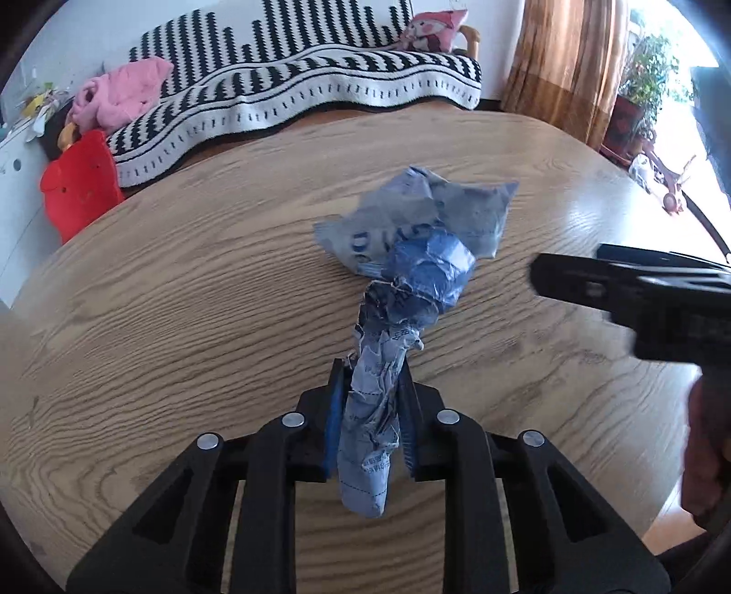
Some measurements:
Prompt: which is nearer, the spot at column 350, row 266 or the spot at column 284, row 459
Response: The spot at column 284, row 459.

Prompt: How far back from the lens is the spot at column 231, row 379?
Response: 14 cm.

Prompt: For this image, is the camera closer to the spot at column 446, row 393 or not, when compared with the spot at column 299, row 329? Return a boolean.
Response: True

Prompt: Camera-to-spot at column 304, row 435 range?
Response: 7 cm.

